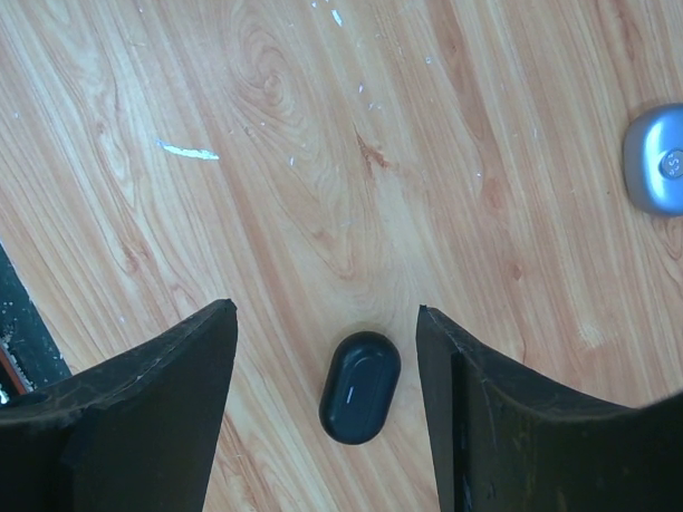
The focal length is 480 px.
1. Report the depth value at the point at (285, 402).
(A) 6 centimeters
(B) 29 centimeters
(C) 13 centimeters
(D) 3 centimeters
B
2. the point at (446, 180) further than 16 centimeters from cam
(A) Yes
(B) No
A
3. Can you tell how far the point at (464, 417) is from the camera?
(A) 9 centimeters
(B) 13 centimeters
A
4. Give the 3D distance separating the point at (285, 402) and the point at (295, 277).
(A) 13 centimeters
(B) 4 centimeters
(C) 8 centimeters
(D) 22 centimeters
C
5. Checking: how far is the point at (290, 27) from my camera right now?
(A) 25 centimeters
(B) 15 centimeters
A
6. How far does the camera sit from the point at (102, 343)?
(A) 27 centimeters
(B) 44 centimeters
(C) 72 centimeters
A
7. Distance between the point at (446, 180) and the point at (464, 417) please
(A) 20 centimeters
(B) 13 centimeters
(C) 6 centimeters
(D) 9 centimeters
A
